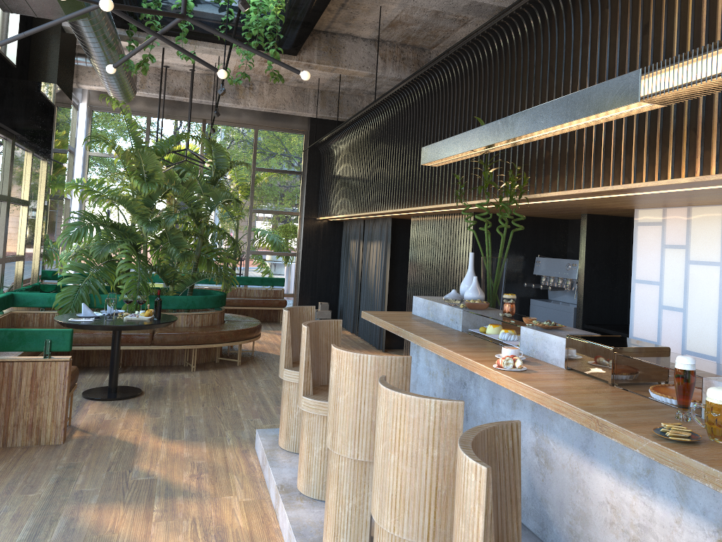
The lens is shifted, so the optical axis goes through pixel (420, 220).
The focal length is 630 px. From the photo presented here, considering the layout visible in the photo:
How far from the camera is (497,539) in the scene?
1788 millimetres

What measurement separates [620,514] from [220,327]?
19.9 ft

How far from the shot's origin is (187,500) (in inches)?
150

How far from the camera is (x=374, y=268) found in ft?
33.0

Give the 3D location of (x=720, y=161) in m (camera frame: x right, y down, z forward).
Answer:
(1.47, -0.29, 3.07)

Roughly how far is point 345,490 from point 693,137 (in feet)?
8.11

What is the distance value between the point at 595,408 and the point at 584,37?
2.74 metres

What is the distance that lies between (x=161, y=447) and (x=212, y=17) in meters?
5.13

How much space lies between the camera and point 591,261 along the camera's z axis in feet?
20.0

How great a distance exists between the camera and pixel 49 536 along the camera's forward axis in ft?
10.7

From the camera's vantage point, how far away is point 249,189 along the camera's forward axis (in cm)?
1220

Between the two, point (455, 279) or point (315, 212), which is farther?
point (315, 212)

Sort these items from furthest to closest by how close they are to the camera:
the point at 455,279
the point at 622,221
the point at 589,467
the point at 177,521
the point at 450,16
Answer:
1. the point at 450,16
2. the point at 455,279
3. the point at 622,221
4. the point at 177,521
5. the point at 589,467

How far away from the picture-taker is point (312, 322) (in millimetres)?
3888

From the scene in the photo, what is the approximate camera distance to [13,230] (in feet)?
23.5

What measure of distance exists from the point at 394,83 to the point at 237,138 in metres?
3.37

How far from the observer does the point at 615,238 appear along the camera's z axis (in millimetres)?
6190

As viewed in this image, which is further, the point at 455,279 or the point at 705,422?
the point at 455,279

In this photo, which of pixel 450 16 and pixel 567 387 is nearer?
pixel 567 387

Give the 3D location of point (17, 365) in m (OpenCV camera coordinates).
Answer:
(-2.95, 1.05, 4.58)

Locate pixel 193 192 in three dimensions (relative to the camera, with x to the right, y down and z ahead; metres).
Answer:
(-3.17, -0.40, 8.72)

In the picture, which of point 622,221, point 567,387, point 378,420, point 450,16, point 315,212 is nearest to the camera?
point 378,420

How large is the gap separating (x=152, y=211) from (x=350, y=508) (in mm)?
6312
